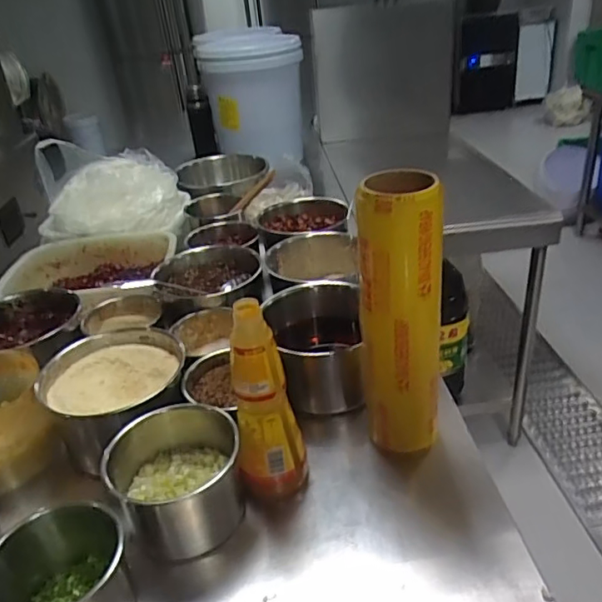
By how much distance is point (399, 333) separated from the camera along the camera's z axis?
2.155ft

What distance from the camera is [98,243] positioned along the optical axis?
1247 millimetres

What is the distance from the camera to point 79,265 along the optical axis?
4.109ft

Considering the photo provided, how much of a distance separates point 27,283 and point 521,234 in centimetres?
118.8

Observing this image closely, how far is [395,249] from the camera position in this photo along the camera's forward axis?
605 millimetres

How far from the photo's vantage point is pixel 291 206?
1.296 m

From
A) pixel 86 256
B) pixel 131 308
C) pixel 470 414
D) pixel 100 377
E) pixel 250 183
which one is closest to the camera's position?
pixel 100 377

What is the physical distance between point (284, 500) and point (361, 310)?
0.256 metres

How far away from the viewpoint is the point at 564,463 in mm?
1749

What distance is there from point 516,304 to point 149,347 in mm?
1723

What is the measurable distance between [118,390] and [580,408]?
169.8 cm

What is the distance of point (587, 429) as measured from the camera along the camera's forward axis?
1.868 metres

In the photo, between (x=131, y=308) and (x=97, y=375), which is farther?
(x=131, y=308)

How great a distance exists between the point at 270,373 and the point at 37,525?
0.970 feet

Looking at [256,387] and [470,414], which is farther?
[470,414]

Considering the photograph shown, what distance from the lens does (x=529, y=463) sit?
5.780 ft

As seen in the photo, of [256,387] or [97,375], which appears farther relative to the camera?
[97,375]

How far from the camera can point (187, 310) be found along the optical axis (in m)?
0.955

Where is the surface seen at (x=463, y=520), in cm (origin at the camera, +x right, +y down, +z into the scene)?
(19.6, 26.5, 67.9)

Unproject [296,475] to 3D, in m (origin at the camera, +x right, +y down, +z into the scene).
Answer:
(-0.005, 0.219, 0.710)

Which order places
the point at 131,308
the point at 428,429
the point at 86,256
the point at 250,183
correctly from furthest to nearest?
the point at 250,183, the point at 86,256, the point at 131,308, the point at 428,429

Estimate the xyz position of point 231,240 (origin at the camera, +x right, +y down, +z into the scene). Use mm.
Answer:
(-153, -134, 1246)

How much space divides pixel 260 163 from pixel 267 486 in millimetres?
1200
